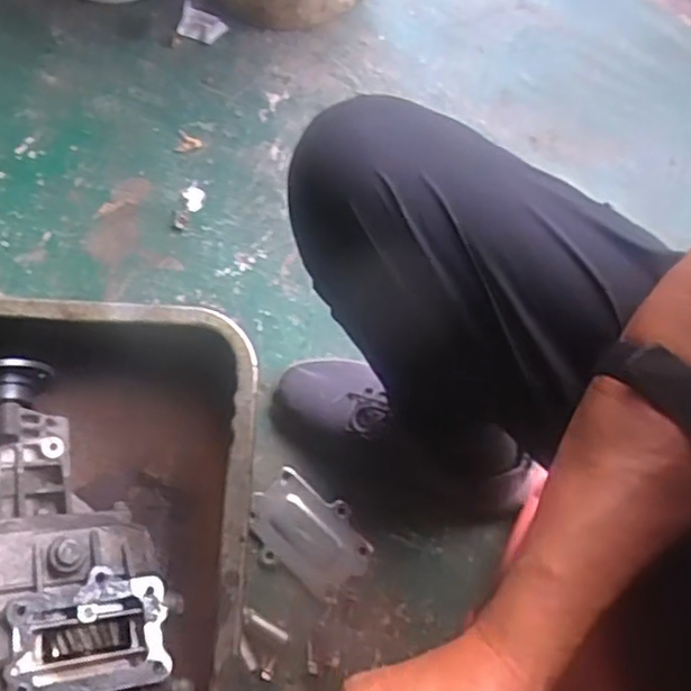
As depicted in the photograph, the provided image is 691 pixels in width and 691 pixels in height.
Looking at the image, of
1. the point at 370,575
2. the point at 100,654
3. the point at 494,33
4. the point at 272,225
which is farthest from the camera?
the point at 494,33

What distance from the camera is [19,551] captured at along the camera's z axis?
0.563 m

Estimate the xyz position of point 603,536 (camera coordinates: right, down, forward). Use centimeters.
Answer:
(11.9, 8.8, 37.1)

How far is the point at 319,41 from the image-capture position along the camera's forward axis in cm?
94.2

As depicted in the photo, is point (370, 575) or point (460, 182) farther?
point (370, 575)

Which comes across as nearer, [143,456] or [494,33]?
[143,456]

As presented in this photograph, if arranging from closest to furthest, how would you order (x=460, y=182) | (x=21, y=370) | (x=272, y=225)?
(x=460, y=182) → (x=21, y=370) → (x=272, y=225)

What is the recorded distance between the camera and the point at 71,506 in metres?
0.614

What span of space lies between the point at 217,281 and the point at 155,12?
1.482 ft

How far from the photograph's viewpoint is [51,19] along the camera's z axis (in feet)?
3.023

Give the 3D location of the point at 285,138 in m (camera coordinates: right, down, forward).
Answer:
(-0.080, -0.278, 0.896)

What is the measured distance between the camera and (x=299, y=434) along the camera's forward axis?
0.755 meters

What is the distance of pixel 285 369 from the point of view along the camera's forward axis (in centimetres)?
78.2

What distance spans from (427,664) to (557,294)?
0.207 meters

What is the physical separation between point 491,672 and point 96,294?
24.06 inches

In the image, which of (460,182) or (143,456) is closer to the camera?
(460,182)

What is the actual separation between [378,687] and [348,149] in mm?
282

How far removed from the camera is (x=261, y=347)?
2.641 ft

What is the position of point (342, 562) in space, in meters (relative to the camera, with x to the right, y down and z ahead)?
(-0.010, 0.215, 0.741)

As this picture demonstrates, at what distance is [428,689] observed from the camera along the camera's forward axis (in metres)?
0.365

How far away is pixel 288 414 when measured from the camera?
0.754 meters

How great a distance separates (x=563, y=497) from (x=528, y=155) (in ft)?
2.083

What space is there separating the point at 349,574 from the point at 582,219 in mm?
463
